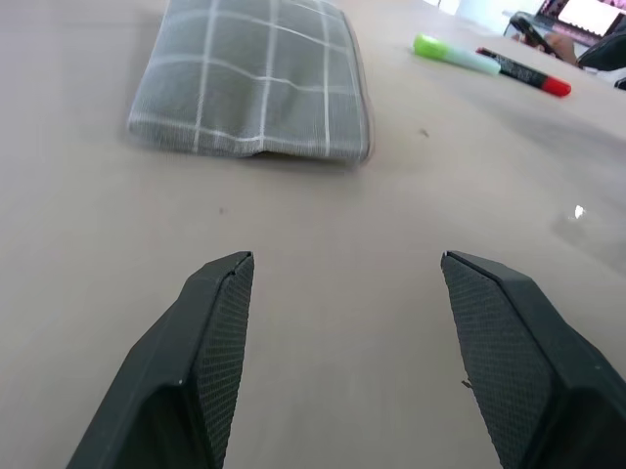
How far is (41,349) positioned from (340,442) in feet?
0.281

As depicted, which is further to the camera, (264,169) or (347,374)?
(264,169)

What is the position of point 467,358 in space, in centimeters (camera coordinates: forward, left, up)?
(9.1, -3.7, -2.9)

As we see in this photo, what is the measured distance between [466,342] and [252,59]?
18.7 centimetres

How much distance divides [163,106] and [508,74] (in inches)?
18.34

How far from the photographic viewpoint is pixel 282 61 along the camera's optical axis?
0.720 feet

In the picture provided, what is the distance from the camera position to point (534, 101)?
0.437m

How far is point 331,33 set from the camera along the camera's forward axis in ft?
0.827

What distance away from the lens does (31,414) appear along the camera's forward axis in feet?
0.301

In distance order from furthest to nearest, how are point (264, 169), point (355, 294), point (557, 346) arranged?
point (264, 169)
point (355, 294)
point (557, 346)

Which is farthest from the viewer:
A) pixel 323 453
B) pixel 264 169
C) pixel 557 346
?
pixel 264 169

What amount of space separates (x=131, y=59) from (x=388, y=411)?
0.846 ft

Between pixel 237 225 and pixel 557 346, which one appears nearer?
pixel 557 346

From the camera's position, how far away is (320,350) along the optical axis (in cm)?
12.7

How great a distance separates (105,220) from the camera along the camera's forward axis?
144 mm

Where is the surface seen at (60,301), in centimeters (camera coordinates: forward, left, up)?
(11.6, 7.7, -2.0)

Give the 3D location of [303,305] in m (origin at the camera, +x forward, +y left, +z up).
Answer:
(0.139, 0.003, -0.025)

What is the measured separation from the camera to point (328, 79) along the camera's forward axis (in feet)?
0.742

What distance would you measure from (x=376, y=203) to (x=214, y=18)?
141 mm

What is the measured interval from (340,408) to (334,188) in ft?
0.372

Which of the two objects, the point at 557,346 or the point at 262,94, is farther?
the point at 262,94

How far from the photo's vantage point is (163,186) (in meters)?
0.167

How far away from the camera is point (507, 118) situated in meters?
0.363
